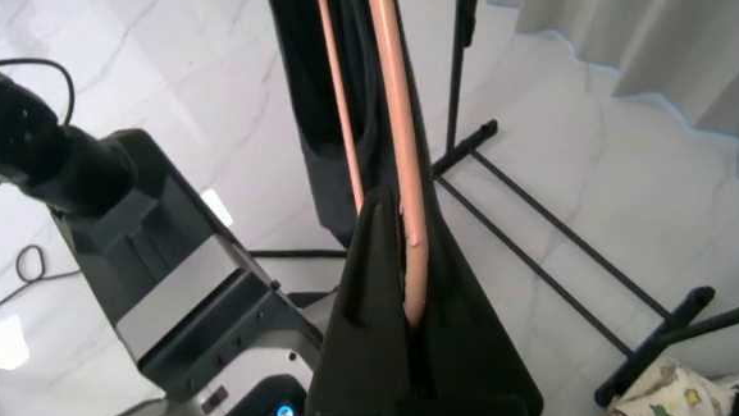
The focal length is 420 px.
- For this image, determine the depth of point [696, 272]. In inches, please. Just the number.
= 42.4
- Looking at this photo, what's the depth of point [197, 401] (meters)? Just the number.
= 0.386
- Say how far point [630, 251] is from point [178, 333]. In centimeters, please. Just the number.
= 113.9
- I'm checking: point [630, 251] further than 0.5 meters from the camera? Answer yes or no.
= yes
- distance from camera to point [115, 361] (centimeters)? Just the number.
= 111.6
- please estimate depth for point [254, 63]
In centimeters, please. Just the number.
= 159.9
